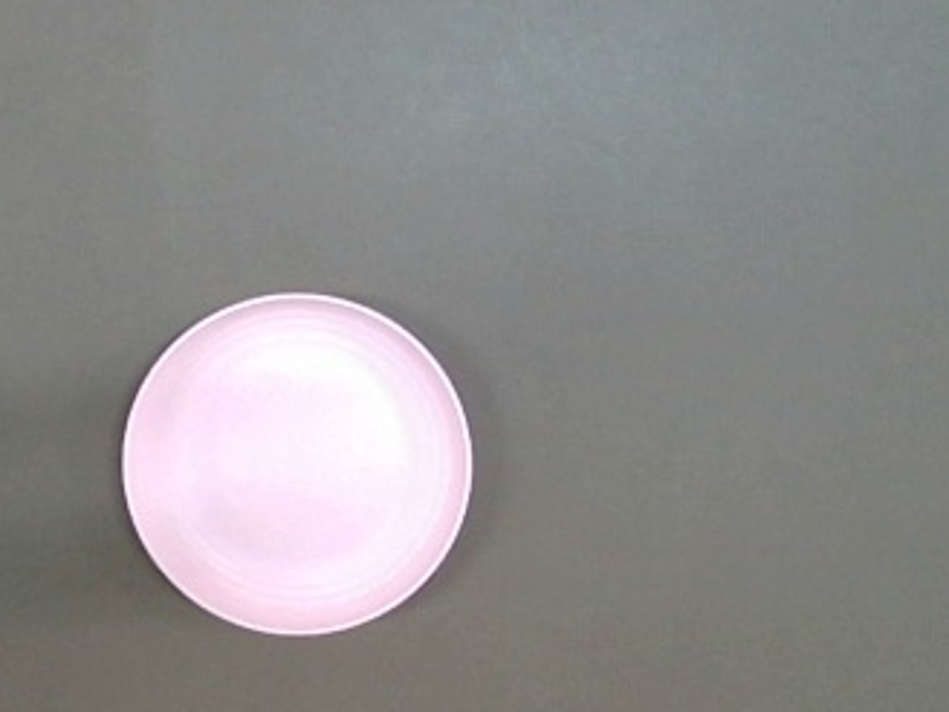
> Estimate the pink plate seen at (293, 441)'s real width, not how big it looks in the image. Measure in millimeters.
196 mm
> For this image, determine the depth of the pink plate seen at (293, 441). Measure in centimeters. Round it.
65 cm
